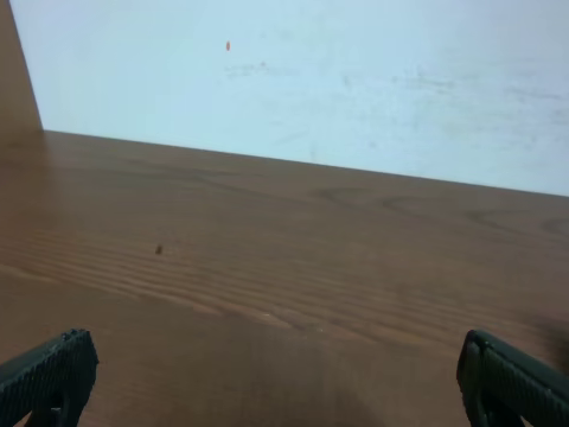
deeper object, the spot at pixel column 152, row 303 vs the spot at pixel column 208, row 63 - The spot at pixel column 208, row 63.
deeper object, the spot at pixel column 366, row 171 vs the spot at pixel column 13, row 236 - The spot at pixel column 366, row 171.
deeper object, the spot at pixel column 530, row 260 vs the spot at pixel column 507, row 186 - The spot at pixel column 507, row 186.
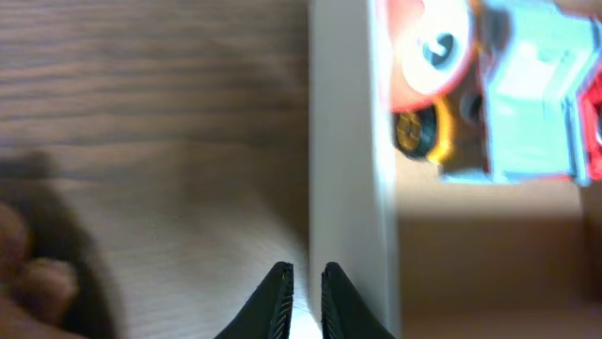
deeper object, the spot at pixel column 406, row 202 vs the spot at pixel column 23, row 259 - The spot at pixel column 406, row 202.
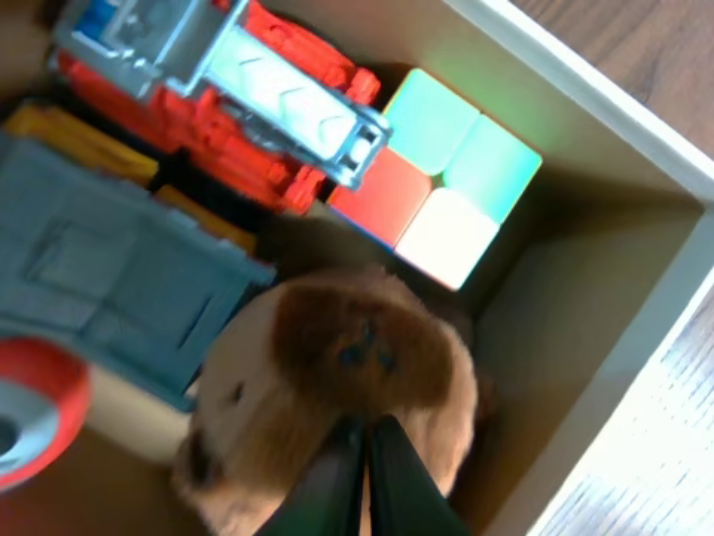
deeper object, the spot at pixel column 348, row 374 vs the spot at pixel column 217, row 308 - The spot at pixel column 217, row 308.
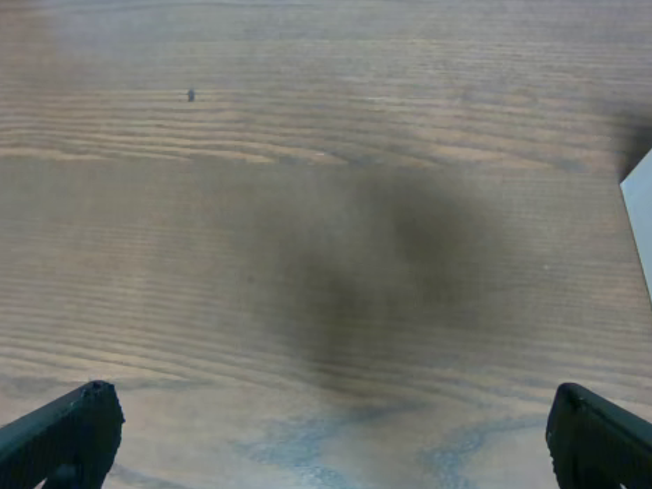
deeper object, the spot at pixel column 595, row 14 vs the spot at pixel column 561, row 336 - The spot at pixel column 595, row 14.
